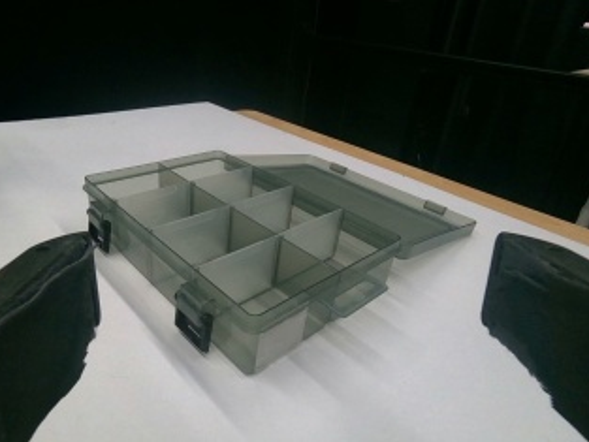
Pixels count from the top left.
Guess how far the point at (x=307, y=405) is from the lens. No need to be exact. 20 centimetres
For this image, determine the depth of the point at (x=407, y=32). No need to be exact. 138 centimetres
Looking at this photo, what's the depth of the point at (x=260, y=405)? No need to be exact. 20 centimetres
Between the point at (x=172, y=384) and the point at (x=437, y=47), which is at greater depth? the point at (x=437, y=47)
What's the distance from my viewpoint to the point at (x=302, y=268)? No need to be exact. 25 centimetres
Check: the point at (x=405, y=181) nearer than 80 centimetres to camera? yep
